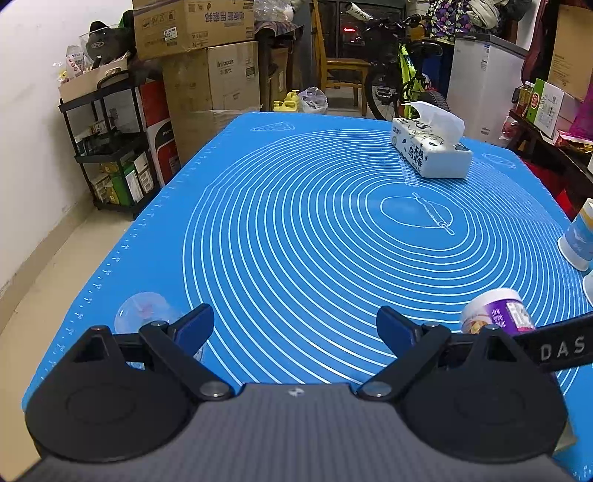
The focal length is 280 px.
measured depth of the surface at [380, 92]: 1.121 m
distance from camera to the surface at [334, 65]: 1.764 m
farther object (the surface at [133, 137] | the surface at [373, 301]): the surface at [133, 137]
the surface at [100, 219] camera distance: 1.050 m
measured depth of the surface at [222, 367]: 0.180 m
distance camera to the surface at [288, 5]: 1.276 m
